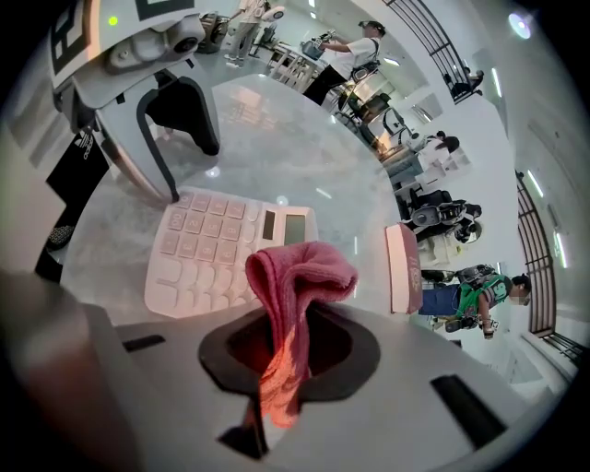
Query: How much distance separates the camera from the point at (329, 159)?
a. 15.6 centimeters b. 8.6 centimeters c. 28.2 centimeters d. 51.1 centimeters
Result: c. 28.2 centimeters
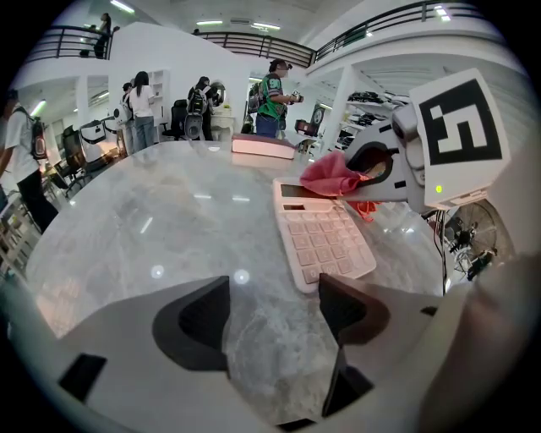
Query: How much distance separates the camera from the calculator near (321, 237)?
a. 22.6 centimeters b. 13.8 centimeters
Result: b. 13.8 centimeters
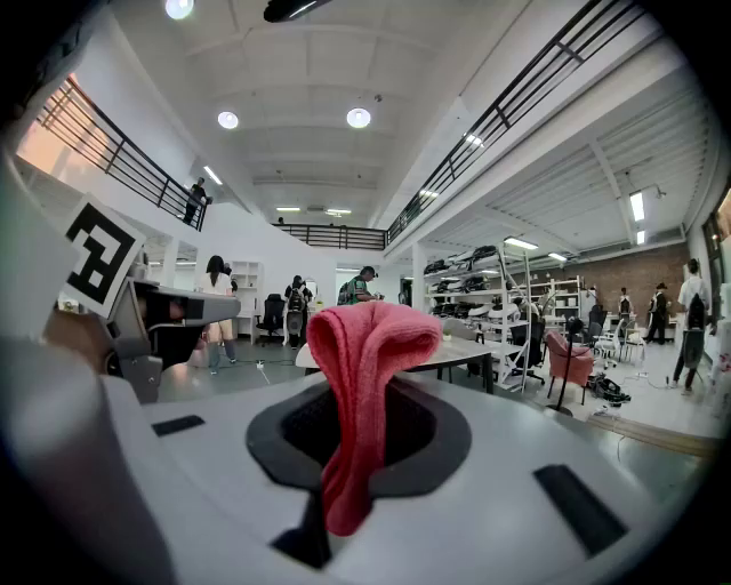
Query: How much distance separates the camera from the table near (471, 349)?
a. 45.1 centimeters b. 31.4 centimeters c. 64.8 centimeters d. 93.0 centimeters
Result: d. 93.0 centimeters
